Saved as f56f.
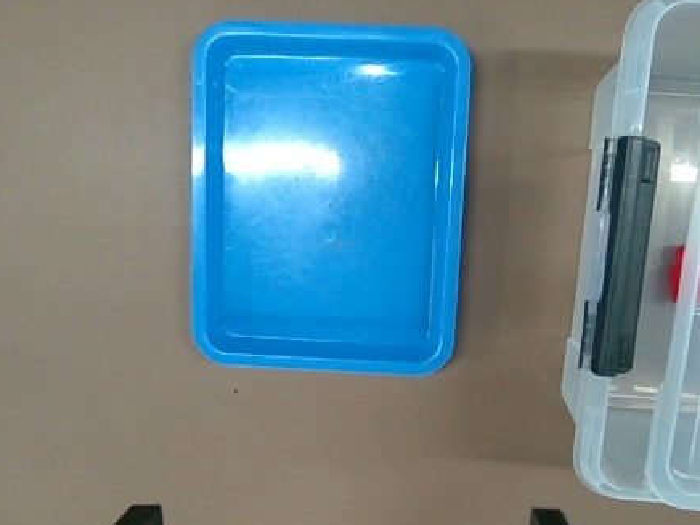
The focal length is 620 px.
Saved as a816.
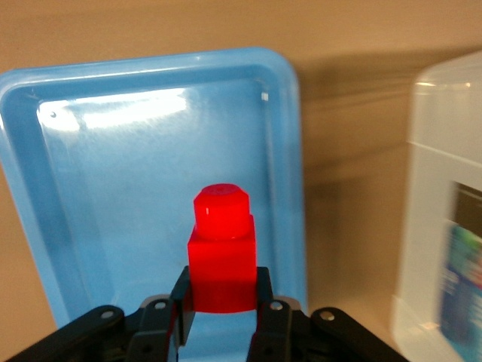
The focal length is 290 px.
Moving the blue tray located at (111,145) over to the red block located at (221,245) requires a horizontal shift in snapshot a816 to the right.
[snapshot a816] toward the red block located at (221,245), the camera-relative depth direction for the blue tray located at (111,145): closer
